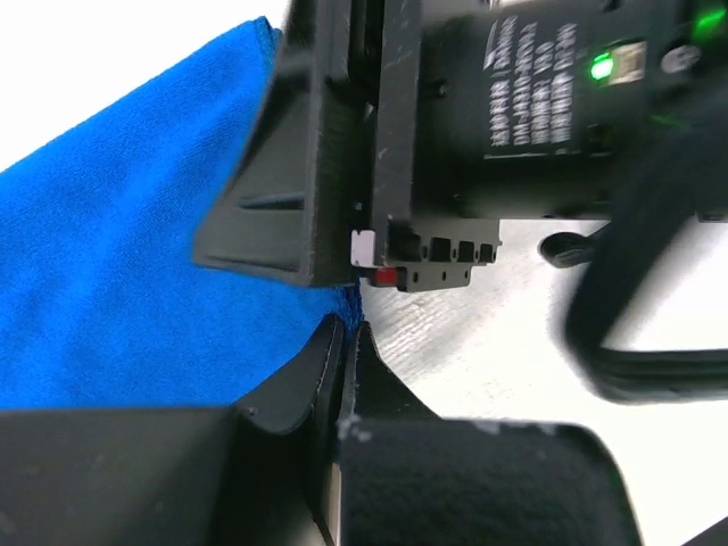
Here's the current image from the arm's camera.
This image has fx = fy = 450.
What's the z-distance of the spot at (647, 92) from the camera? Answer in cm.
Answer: The depth of the spot at (647, 92) is 8.8 cm.
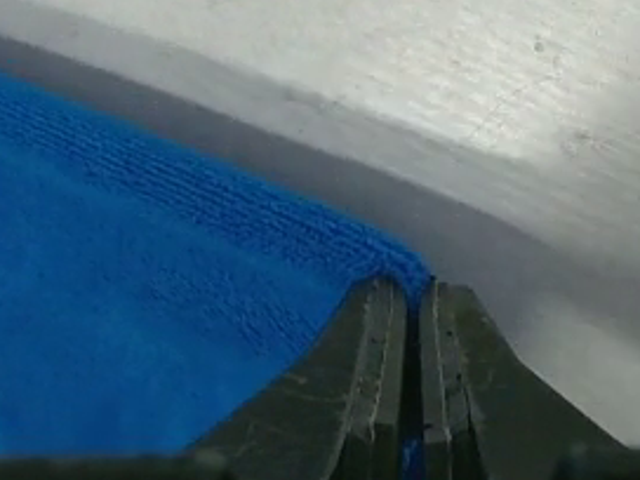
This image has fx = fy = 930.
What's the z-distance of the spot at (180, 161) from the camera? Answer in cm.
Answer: The depth of the spot at (180, 161) is 18.7 cm.
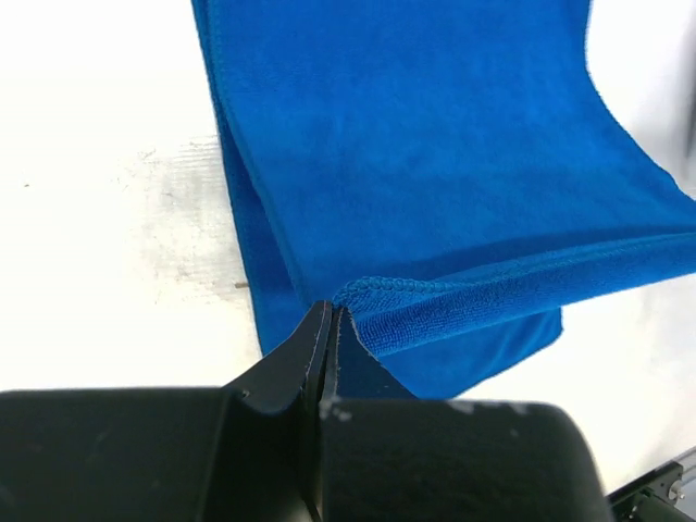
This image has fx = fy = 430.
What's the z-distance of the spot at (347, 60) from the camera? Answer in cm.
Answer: The depth of the spot at (347, 60) is 25.5 cm.
